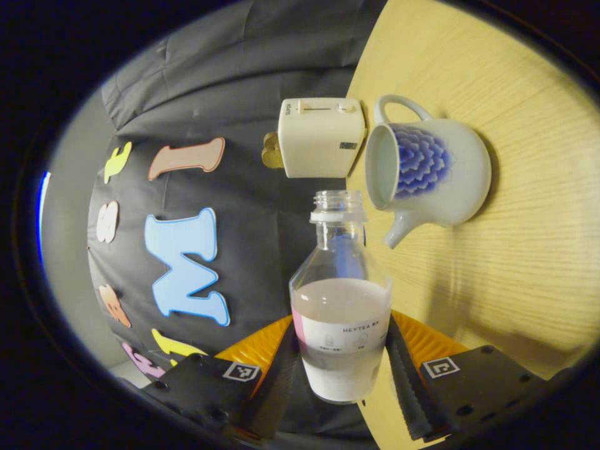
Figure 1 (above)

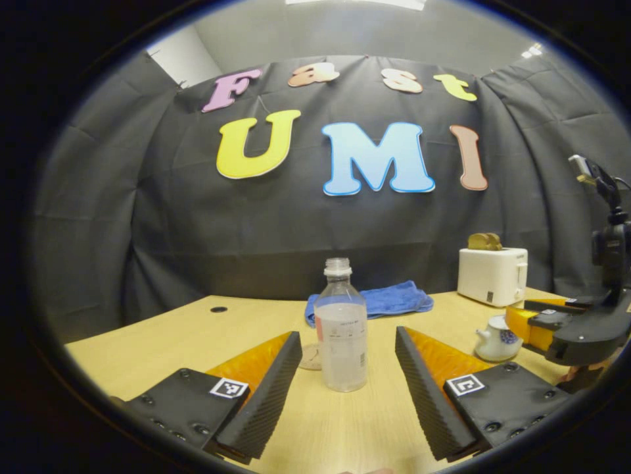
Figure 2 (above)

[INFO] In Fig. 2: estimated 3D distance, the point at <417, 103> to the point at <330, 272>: 0.858 m
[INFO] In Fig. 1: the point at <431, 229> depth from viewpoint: 0.180 m
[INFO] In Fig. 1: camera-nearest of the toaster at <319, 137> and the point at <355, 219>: The point at <355, 219>
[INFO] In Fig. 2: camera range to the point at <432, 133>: 0.605 m
